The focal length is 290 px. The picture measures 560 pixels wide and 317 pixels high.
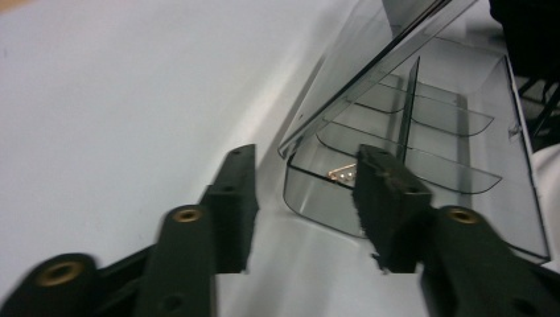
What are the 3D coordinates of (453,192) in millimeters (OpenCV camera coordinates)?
(119, 23, 195)

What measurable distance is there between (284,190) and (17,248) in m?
0.145

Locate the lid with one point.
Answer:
[369, 60]

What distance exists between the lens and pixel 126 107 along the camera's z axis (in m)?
0.222

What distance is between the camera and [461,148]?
220 mm

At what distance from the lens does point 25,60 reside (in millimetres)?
248

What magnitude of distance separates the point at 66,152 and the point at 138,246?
0.091 metres

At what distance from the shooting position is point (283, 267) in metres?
0.155

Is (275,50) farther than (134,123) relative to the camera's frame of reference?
Yes

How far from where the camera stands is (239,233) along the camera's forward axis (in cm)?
7.6

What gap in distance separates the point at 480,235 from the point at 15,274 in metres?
0.198

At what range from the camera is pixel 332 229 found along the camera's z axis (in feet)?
0.561

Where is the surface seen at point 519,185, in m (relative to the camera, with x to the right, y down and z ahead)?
(0.132, 0.015, 0.156)

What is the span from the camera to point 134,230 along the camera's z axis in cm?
16.2

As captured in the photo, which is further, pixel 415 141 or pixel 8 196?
pixel 415 141

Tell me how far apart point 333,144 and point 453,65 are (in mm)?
140

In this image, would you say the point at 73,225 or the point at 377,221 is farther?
the point at 73,225

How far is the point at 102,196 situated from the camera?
17.4 cm
